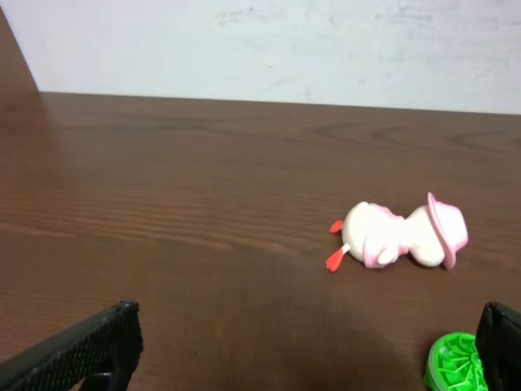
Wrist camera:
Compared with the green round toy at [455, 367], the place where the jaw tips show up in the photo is higher.
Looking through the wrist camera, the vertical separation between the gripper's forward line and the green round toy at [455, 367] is 12.1 cm down.
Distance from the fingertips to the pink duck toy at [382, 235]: 21.4 cm.
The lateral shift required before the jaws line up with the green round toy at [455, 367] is 9.5 cm right.
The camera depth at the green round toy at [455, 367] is 21.9 cm.
